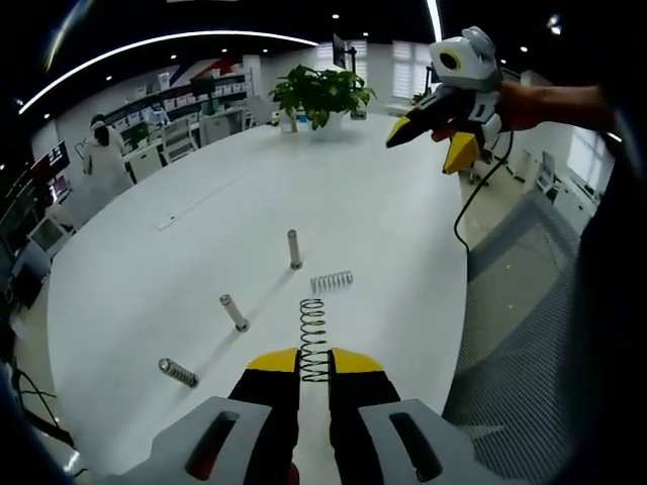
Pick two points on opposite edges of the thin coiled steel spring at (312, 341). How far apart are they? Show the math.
Actual size ≈ 2.8 cm
Edge pixels: (300, 341), (327, 341)
Size in the image = 327 − 300 = 27 px
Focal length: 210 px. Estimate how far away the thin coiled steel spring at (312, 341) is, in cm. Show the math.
Depth = focal length × actual size ÷ size in the image = 210 × 2.8 ÷ 27 = 21.8 cm
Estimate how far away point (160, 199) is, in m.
0.508
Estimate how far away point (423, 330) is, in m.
0.215
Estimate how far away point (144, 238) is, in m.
0.367
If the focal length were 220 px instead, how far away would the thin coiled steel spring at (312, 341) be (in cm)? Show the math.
Depth = focal length × actual size ÷ size in the image = 220 × 2.8 ÷ 27 = 22.8 cm
